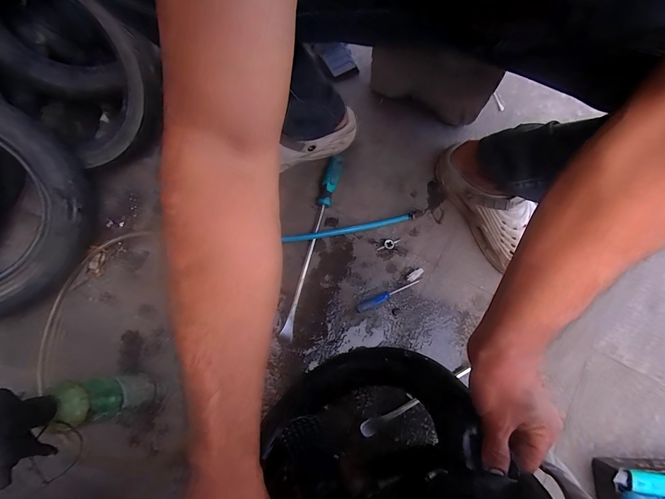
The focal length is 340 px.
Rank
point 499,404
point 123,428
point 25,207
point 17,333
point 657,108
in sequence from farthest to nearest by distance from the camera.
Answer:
1. point 25,207
2. point 17,333
3. point 123,428
4. point 499,404
5. point 657,108

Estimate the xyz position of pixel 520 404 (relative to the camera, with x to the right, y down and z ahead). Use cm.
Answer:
(17.2, 14.1, 30.6)

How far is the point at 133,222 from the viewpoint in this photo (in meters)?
0.65

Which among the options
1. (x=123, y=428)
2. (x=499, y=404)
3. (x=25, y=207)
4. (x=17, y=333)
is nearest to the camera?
(x=499, y=404)

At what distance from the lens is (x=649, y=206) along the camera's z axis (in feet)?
0.83

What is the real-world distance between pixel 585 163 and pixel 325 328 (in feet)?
1.45

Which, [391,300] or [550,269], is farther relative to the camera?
[391,300]

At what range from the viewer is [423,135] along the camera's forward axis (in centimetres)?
70.7

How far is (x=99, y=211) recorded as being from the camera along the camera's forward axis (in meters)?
0.64

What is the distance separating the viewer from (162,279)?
0.63 m

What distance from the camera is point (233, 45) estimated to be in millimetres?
208

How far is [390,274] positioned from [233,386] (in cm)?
41.7

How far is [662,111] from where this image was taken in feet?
0.81

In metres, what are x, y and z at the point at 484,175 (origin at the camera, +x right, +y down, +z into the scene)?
(0.258, -0.124, 0.567)

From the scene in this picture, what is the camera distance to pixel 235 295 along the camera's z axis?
0.26 meters

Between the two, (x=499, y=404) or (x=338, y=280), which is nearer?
(x=499, y=404)

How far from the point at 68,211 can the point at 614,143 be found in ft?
2.42

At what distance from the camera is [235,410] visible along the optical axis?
0.847 ft

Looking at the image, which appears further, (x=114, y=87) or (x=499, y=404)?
(x=114, y=87)

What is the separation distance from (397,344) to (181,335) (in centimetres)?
40.8

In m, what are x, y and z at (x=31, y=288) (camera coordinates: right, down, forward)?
(-0.509, 0.066, 0.568)

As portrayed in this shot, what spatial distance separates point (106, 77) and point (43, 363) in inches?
20.16

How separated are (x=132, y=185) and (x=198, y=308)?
1.738 ft
